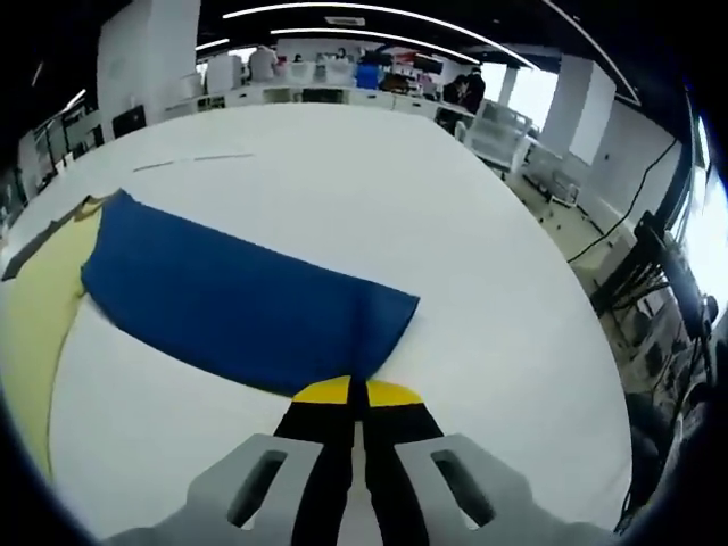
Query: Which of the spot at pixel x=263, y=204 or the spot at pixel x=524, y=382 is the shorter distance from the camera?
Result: the spot at pixel x=524, y=382
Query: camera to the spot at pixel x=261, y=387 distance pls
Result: about 4.3 in
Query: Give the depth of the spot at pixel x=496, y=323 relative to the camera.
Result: about 6.0 in
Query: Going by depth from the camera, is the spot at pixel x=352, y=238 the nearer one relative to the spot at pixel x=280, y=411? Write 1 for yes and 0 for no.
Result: 0
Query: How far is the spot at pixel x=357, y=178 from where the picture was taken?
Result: about 11.0 in
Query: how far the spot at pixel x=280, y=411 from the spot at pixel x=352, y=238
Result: about 5.5 in
